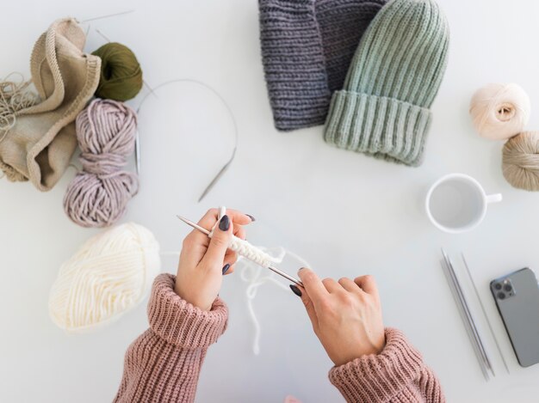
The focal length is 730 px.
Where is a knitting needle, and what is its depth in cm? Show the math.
Position in the image: (466, 316)
Edge pixels: (442, 249), (488, 380)
Span in the image = √((488 - 442)² + (380 - 249)²) = 139 px
Actual span ≈ 21.3 cm
Distance from the camera = focal length × actual span / span in the image = 730 × 21.3 / 139 = 111.9 cm
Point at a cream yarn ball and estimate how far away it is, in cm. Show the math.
Position in the image: (105, 278)
Edge pixels: (55, 323), (152, 235)
Span in the image = √((152 - 55)² + (323 - 235)²) = 131 px
Actual span ≈ 19.3 cm
Distance from the camera = focal length × actual span / span in the image = 730 × 19.3 / 131 = 107.5 cm
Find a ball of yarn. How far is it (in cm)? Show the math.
Position in the image: (102, 164)
Edge pixels: (94, 226), (112, 100)
Span in the image = √((112 - 94)² + (226 - 100)²) = 127 px
Actual span ≈ 18.8 cm
Distance from the camera = focal length × actual span / span in the image = 730 × 18.8 / 127 = 108.1 cm
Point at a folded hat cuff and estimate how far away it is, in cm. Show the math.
Position in the image: (378, 126)
Edge pixels: (328, 114), (425, 137)
Span in the image = √((425 - 328)² + (137 - 114)²) = 100 px
Actual span ≈ 15.2 cm
Distance from the camera = focal length × actual span / span in the image = 730 × 15.2 / 100 = 111.0 cm
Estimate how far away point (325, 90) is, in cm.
114.3
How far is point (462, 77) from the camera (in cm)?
114.3
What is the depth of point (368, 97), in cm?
111.8
